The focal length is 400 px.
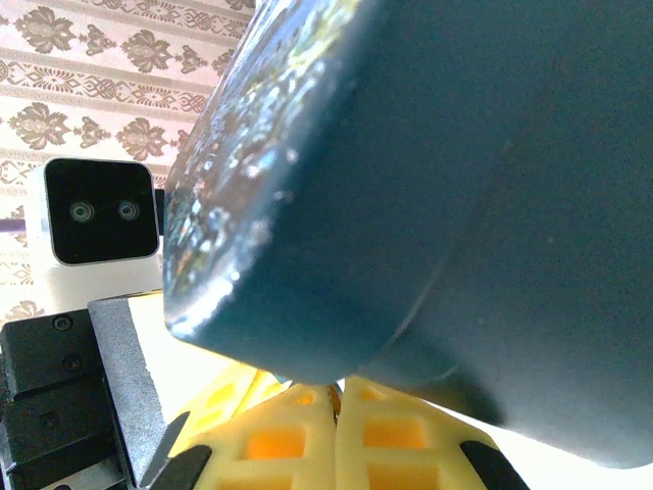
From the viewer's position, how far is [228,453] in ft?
0.203

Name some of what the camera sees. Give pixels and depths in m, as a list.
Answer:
- key [334, 397]: 0.079 m

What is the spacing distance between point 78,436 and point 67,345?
0.029 metres

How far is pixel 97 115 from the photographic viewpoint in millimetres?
597

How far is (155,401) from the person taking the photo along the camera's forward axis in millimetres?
101

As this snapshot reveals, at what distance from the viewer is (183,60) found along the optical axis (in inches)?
25.49

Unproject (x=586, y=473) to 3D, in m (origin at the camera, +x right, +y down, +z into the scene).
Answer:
(0.076, 0.067, 0.116)

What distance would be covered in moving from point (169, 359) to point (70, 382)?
0.181 feet

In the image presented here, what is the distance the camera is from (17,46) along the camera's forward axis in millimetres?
562

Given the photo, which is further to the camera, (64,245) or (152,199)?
(152,199)

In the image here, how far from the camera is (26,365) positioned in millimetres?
125

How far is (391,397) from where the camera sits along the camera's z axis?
7.8 cm

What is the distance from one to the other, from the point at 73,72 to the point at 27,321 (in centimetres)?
60.7

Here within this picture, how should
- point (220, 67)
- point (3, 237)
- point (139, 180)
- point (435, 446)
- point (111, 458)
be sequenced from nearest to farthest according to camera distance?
point (435, 446), point (111, 458), point (139, 180), point (3, 237), point (220, 67)

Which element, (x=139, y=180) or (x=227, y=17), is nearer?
(x=139, y=180)

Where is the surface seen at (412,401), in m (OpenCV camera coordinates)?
(0.016, 0.030, 0.075)

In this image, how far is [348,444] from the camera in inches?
2.48

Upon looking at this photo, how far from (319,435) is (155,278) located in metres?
0.130
